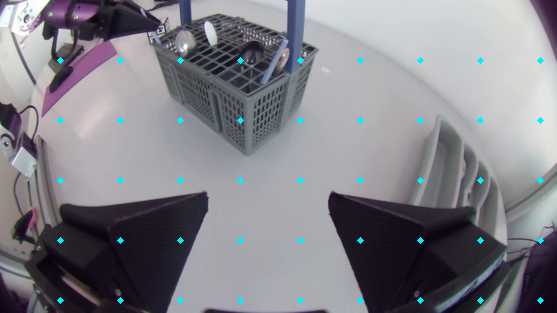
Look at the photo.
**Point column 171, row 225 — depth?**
Roughly 64 mm

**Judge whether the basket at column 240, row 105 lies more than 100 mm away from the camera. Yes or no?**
Yes

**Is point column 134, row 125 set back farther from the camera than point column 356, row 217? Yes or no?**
Yes

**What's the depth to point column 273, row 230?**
Roughly 231 mm

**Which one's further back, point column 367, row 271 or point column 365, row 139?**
Point column 365, row 139

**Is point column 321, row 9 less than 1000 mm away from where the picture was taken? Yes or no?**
Yes

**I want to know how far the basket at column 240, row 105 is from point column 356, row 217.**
Roughly 163 mm

